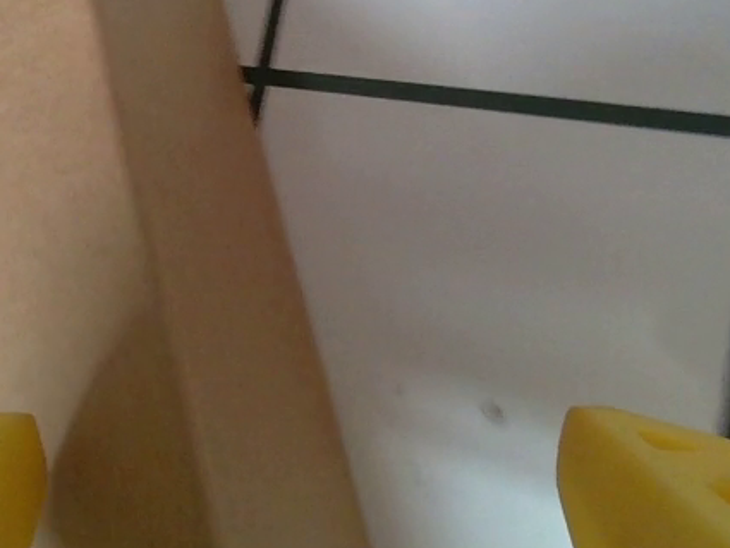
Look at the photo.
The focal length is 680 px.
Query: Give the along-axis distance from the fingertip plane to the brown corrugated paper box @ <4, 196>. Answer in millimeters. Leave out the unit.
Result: 29
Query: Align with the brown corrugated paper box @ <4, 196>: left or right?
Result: left
